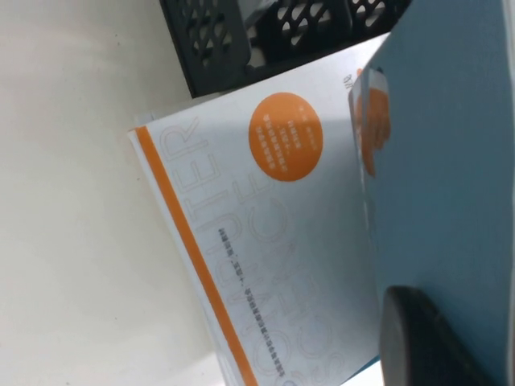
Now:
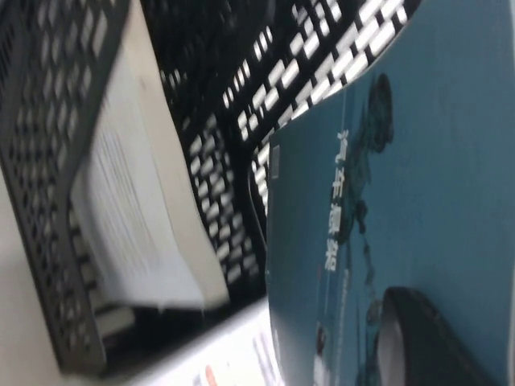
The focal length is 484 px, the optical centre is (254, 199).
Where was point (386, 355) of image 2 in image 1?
on the gripper
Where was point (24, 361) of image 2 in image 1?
[167, 95]
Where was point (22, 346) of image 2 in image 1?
[164, 80]
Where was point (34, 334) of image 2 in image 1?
[174, 70]
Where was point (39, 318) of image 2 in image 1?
[178, 53]
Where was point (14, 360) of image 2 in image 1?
[157, 92]
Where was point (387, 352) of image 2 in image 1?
on the gripper
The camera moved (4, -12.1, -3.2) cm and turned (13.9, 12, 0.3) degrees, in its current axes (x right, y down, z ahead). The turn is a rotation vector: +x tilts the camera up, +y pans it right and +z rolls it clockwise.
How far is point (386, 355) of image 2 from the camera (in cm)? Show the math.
Match in image 1: it moves with the camera, so can't triangulate
Estimated depth ≈ 10.8 cm
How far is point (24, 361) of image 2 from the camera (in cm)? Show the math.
Match in image 1: (167, 95)
Lens distortion: small
Without the rotation = (167, 95) rotated by (-13.9, -12, -0.3) degrees = (59, 212)
Parallax in y = 212 − 361 = -149 px
Pixels from centre = 212 − 199 = 13 px
Depth = (focal length × move down − pixels from centre × move ahead) / parallax = (484 × (-12.1) − 13 × (-3.2)) / (-149) = (-5856.4 − (-41.6)) / (-149) = -5814.8 / (-149) = 39.0 cm
